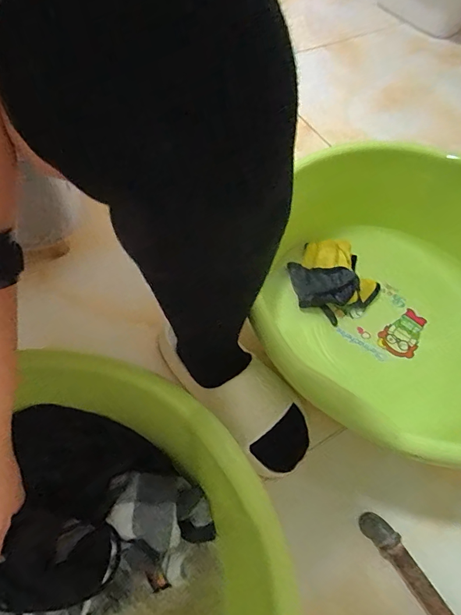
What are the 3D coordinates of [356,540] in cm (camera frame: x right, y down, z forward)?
(15.5, 28.6, 49.2)

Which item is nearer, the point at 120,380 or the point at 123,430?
the point at 120,380

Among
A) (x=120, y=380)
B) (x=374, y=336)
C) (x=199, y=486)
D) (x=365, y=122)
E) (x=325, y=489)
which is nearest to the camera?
(x=120, y=380)

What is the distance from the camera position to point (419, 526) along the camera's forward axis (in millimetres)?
491

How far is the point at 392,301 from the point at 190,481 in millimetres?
415

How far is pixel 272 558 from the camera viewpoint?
328 mm

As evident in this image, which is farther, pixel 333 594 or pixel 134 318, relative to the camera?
pixel 134 318

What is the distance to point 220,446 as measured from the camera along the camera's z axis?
1.205 ft

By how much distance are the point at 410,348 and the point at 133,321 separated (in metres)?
0.423

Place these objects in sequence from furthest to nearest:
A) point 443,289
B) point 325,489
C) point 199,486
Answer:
point 443,289, point 325,489, point 199,486

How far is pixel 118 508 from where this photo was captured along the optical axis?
0.408 metres

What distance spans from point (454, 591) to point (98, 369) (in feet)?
1.538

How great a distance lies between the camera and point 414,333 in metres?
0.610

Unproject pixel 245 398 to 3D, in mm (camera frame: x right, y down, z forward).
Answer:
(19, 114, 505)

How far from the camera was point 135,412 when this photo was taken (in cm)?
44.5

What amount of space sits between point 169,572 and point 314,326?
0.369 m

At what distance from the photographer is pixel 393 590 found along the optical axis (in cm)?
45.6

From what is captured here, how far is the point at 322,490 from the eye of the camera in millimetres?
531

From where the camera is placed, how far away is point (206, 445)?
1.215ft

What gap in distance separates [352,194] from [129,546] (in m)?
0.578

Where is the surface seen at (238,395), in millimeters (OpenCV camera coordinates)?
(11, 112, 508)

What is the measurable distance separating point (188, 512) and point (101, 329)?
1.028 ft

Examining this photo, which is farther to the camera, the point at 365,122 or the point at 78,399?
the point at 365,122
